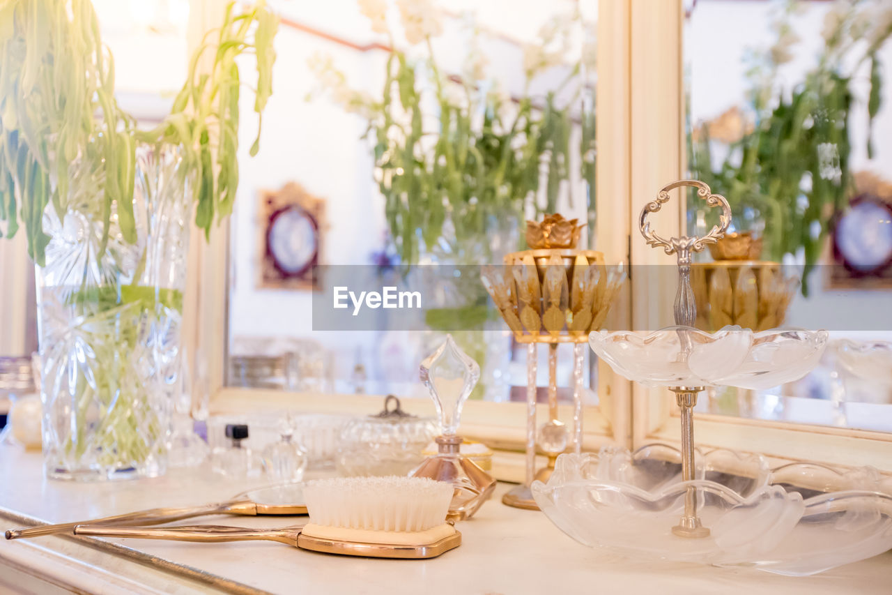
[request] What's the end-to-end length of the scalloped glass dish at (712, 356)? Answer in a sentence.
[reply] From one end to the other, the scalloped glass dish at (712, 356) is roughly 12.7 cm.
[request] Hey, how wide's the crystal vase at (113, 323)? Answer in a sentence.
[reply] To grasp the crystal vase at (113, 323), the gripper must open about 11.2 cm.
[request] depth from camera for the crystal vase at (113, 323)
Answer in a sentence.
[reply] The photo places the crystal vase at (113, 323) at a depth of 93.8 cm.
